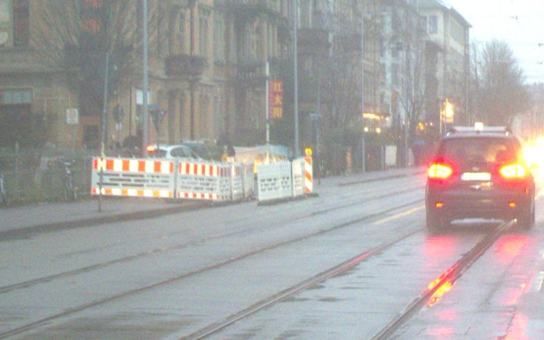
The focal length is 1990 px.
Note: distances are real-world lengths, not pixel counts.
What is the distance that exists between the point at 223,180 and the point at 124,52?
4.11m

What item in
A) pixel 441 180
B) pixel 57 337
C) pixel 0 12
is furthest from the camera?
pixel 0 12

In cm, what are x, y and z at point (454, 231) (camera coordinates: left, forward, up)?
(-314, 3419, -105)

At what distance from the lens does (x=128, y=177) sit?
167ft

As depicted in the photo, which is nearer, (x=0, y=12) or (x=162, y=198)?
(x=162, y=198)

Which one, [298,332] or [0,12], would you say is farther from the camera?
[0,12]

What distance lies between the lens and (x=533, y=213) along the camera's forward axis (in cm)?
3411

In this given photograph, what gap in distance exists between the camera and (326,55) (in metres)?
50.9

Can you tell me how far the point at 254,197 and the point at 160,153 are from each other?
5189mm

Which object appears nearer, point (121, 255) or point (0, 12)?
point (121, 255)

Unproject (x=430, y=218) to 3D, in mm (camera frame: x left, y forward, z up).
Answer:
(-2721, 34153, -824)

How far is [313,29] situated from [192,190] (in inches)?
201

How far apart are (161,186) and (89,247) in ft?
7.85

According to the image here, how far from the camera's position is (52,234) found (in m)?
50.8

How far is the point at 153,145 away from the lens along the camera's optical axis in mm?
50866

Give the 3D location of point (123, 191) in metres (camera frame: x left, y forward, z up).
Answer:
(3.77, 50.82, -0.55)

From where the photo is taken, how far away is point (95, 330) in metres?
50.7

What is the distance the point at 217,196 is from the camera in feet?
170

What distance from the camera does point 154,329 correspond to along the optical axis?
50.8 metres

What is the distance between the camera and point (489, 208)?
34.1m

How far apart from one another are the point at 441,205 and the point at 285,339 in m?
17.4

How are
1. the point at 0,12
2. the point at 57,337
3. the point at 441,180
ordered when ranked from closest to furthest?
1. the point at 441,180
2. the point at 57,337
3. the point at 0,12

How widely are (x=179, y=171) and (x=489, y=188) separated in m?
18.2
